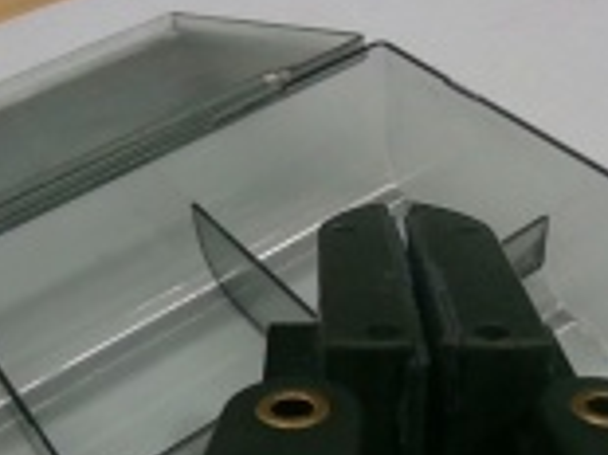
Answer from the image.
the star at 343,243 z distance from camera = Not in view.
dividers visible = Yes.
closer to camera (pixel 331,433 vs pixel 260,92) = Pixel 331,433.
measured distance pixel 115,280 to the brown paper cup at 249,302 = No brown paper cup in view.
